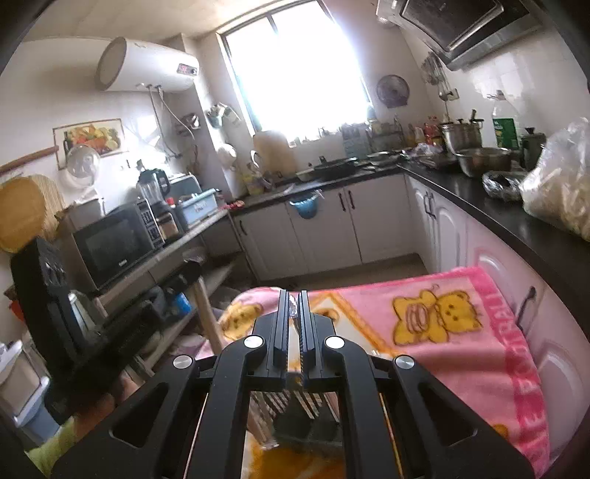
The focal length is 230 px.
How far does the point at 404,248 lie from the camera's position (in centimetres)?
148.1

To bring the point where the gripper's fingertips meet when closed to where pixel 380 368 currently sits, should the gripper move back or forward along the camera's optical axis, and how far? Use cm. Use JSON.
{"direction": "back", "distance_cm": 6.0}

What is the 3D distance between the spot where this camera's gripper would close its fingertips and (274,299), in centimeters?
58.5

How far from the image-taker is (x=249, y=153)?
196.8cm

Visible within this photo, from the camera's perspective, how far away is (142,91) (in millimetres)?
1219

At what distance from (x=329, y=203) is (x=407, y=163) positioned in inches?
23.13

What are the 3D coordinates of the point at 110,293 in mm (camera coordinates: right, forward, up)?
(-738, 679, -208)

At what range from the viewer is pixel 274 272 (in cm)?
179.6

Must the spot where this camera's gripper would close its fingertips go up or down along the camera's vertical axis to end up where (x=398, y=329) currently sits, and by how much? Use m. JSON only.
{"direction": "down", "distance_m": 0.156}

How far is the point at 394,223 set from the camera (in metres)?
1.422

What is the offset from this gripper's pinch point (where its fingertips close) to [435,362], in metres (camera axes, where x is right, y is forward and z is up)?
(0.257, 0.178, -0.181)

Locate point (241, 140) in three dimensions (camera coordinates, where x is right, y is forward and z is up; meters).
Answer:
(-0.487, 1.943, 0.951)

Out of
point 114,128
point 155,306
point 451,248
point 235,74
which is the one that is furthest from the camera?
point 235,74

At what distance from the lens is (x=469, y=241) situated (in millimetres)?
561

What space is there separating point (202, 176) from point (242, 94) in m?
0.934

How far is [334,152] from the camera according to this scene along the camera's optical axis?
1.833 metres

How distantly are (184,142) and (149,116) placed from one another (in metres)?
0.414

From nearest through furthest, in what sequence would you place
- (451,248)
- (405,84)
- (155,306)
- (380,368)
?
(380,368) → (155,306) → (451,248) → (405,84)

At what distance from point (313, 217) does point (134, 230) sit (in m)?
1.106

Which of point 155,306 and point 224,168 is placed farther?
point 224,168

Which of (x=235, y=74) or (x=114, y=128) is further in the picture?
(x=235, y=74)

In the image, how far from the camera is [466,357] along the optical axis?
278 mm

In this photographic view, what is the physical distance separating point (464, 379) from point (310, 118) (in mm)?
2085

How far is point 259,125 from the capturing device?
6.454 feet

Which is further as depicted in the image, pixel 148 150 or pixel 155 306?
pixel 148 150

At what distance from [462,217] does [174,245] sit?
1286 mm

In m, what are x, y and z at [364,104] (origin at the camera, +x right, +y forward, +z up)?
(0.627, 1.648, 1.201)
